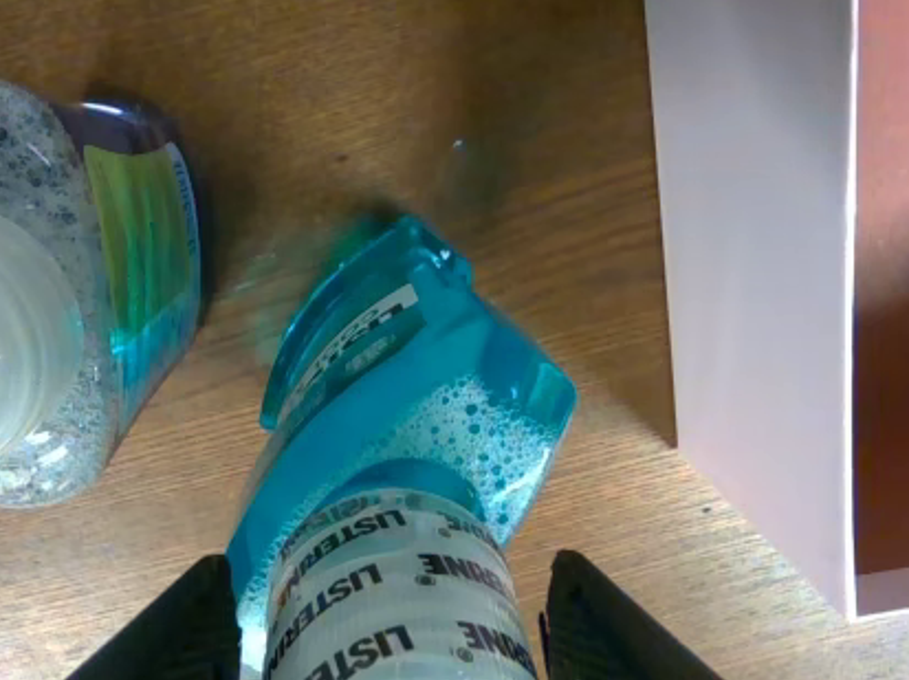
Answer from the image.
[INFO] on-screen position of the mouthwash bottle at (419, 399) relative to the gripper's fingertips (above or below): Above.
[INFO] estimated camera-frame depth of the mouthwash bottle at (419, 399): 11 cm.
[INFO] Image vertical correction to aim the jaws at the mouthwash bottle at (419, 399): Up.
